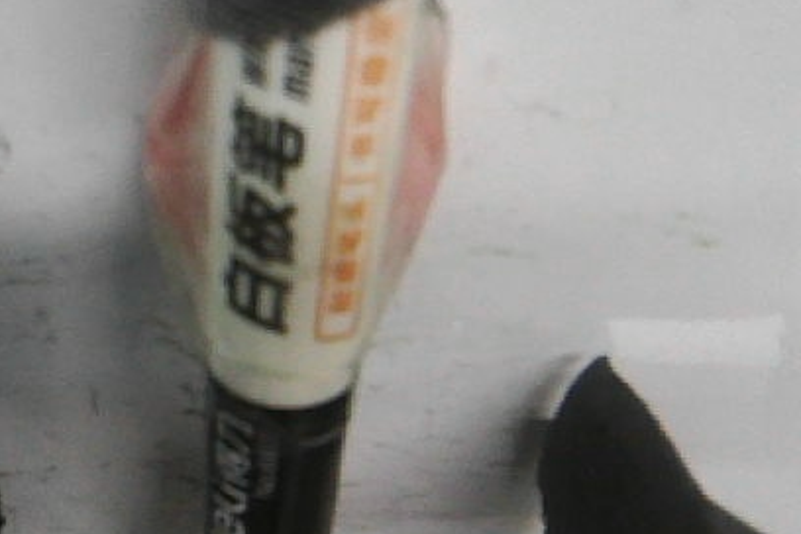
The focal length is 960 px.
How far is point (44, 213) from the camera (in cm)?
10.9
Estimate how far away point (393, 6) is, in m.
0.071
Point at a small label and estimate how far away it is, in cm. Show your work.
Location: (273, 458)
Edges: (208, 484), (335, 497)
Apparent size = √((335 − 208)² + (497 − 484)²) = 128 px
True size ≈ 1.3 cm
Depth = focal length × true size ÷ apparent size = 960 × 1.3 ÷ 128 = 9.8 cm
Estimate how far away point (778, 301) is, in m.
0.112
